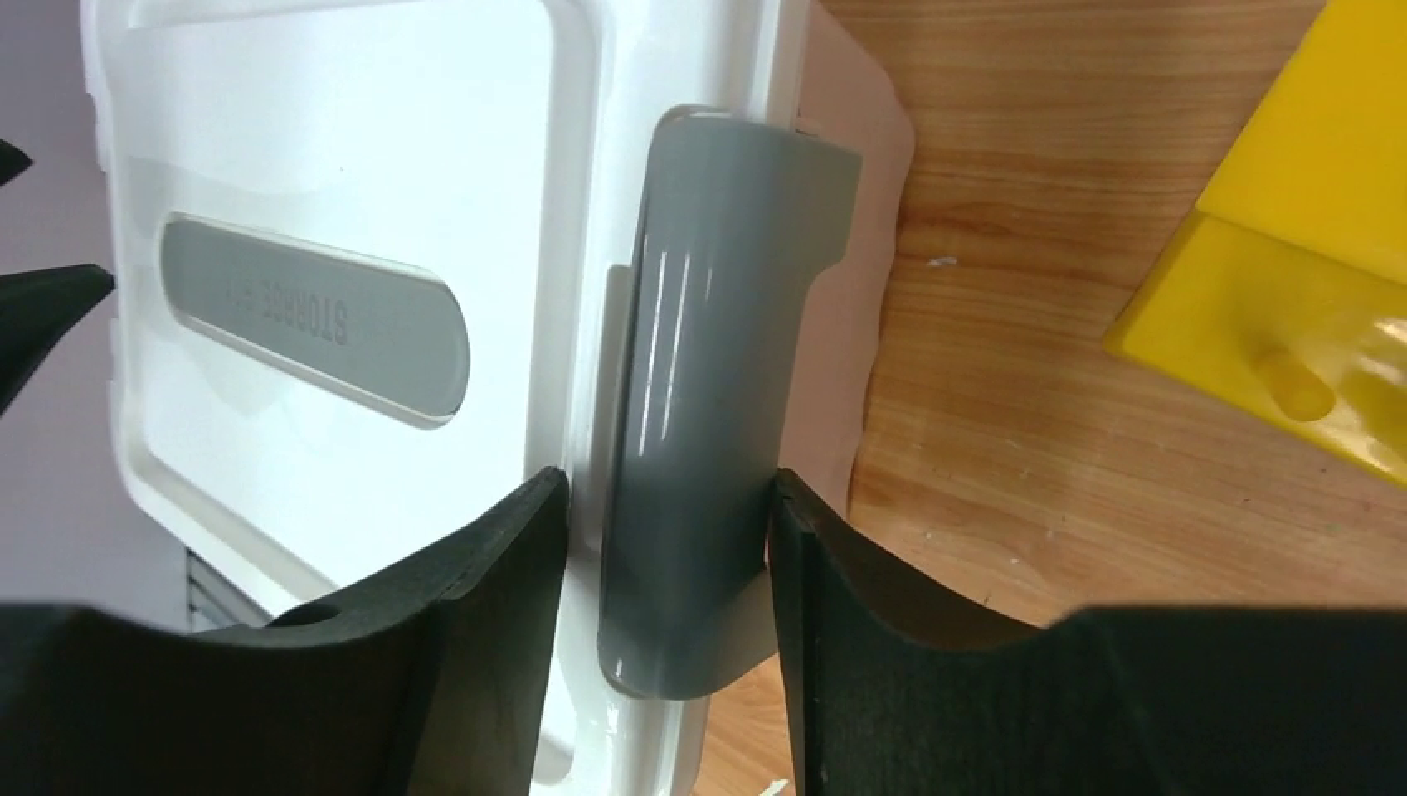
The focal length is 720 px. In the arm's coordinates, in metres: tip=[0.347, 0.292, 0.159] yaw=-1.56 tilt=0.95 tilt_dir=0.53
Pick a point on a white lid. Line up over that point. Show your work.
White lid: pixel (407, 136)
Spot straight below the gripper: (668, 487)
Gap right in the image ≈ -0.053 m
Gap up in the image ≈ 0.075 m
Image right, in the arm's axes = (cos(yaw), sin(yaw)) = (cos(-1.56), sin(-1.56)) = (0.011, -1.000)
Image up, in the arm's axes = (-sin(yaw), cos(yaw)) = (1.000, 0.011)
Move = gap right · image right + gap up · image up = -0.053 · (0.011, -1.000) + 0.075 · (1.000, 0.011) = (0.074, 0.054) m
Goal = tip + move = (0.347, 0.292) + (0.074, 0.054) = (0.421, 0.346) m
Length of the move = √(0.074² + 0.054²) = 0.092 m
Lined up already (within 0.02 m)? 0.092 ≥ 0.02, so no
